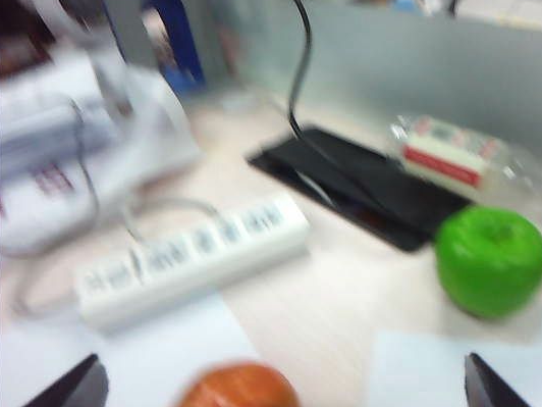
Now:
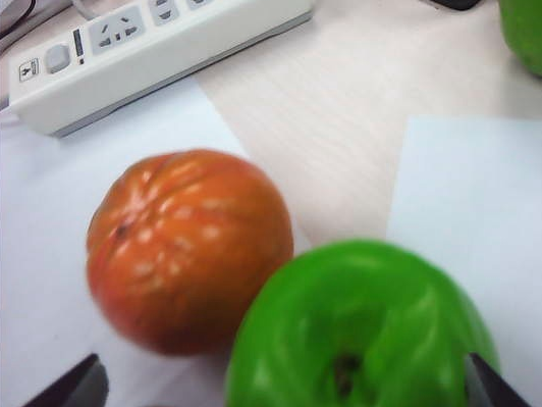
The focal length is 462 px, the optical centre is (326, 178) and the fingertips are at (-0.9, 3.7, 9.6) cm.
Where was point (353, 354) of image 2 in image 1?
out of view
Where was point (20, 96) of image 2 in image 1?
[89, 303]
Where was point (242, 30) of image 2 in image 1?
[260, 259]
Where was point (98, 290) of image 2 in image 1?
out of view
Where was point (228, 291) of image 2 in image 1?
out of view
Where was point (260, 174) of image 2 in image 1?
[286, 379]
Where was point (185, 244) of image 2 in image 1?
out of view
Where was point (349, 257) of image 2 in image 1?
out of view
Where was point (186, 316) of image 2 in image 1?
out of view
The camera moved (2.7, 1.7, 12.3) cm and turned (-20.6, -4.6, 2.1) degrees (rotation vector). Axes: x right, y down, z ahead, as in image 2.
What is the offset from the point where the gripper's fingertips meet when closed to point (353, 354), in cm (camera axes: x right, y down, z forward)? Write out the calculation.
Match in image 1: out of view, so can't triangulate
Depth by eye ≈ 12.3 cm
Right of the camera = (x − centre x) × depth ÷ focal length = (353 − 326) × 12.3 ÷ 462 = 0.7 cm
Down from the camera = (y − centre y) × depth ÷ focal length = (354 − 178) × 12.3 ÷ 462 = 4.7 cm
From the fingertips = (right, down, depth) − fingertips = (0.7, 4.7, 12.3) − (-0.9, 3.7, 9.6) = (1.6, 1.0, 2.7) cm
Would the fingertips close on that exact spot? no
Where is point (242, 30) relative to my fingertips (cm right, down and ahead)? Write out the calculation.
Match in image 1: (260, 259)
Lens distortion: small
Corrected for the turn = (260, 259) rotated by (20.6, 4.6, -2.1) degrees = (298, 93)
Parallax in y = 93 − 30 = 63 px
Pixels from centre = 93 − 178 = -85 px
Depth = (focal length × move down − pixels from centre × move ahead) ÷ parallax = (462 × 1.7 − (-85) × 12.3) ÷ 63 = (785.4 − (-1045.5)) ÷ 63 = 1830.9 ÷ 63 = 29.1 cm
Right of the camera = (x − centre x) × depth ÷ focal length = (242 − 326) × 29.1 ÷ 462 = -5.3 cm
Down from the camera = (y − centre y) × depth ÷ focal length = (30 − 178) × 29.1 ÷ 462 = -9.3 cm
From the fingertips = (right, down, depth) − fingertips = (-5.3, -9.3, 29.1) − (-0.9, 3.7, 9.6) = (-4.4, -13.0, 19.5) cm
Would the fingertips close on that exact spot? no
